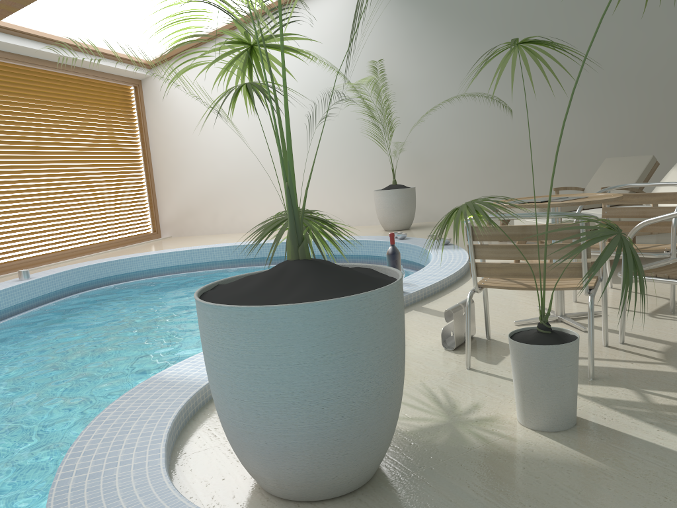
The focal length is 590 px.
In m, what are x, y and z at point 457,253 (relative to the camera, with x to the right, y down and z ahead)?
(1.18, -0.01, 5.85)

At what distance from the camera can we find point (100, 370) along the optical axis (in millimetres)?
4141

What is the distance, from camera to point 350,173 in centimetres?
1026

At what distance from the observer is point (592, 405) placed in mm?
2276

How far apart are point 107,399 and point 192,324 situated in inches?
68.0

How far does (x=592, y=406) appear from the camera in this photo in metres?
2.27

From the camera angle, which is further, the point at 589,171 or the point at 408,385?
the point at 589,171

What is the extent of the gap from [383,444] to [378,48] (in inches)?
353

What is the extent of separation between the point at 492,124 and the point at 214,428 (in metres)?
8.23

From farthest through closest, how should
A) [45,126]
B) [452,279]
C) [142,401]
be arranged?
[45,126], [452,279], [142,401]

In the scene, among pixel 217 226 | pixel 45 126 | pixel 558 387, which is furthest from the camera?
pixel 217 226

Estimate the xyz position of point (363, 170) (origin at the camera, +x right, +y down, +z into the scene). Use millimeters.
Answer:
(431, -1454, 10193)

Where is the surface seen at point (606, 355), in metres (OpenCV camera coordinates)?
(1.29, 0.49, 2.82)

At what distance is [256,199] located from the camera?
10818mm

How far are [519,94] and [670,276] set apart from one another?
7206mm

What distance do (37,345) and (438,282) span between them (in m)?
3.41

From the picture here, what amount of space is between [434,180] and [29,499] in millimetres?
8306

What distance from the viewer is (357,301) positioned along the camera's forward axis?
63.0 inches

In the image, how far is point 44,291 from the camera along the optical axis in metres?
6.76

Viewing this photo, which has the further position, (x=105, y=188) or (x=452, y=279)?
(x=105, y=188)

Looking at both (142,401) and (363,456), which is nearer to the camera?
(363,456)

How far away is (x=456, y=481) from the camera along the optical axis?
5.98 feet

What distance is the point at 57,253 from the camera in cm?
890
